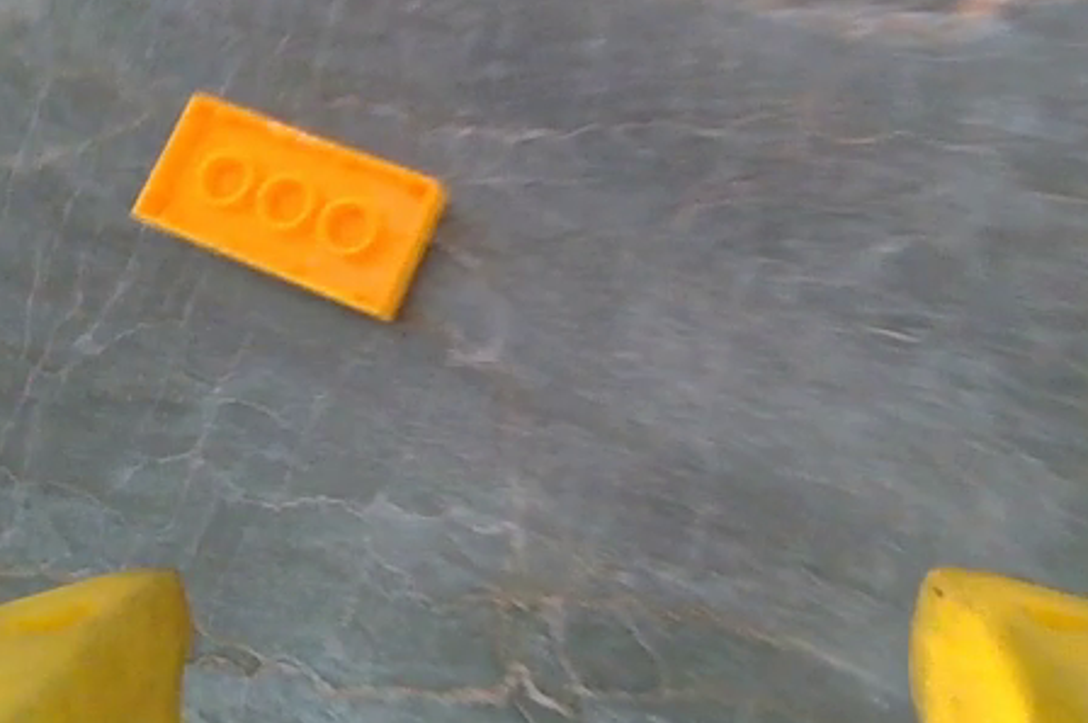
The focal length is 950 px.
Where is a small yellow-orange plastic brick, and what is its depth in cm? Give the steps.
Pixel: (326, 217)
Edges: (264, 270), (316, 136)
Size in pixels = √((316 - 264)² + (270 - 136)²) = 144 px
Real size ≈ 3.2 cm
Depth = focal length · real size / size in pixels = 950 · 3.2 / 144 = 21.1 cm
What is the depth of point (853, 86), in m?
0.22
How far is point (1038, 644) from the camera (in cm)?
7.4
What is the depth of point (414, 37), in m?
0.23
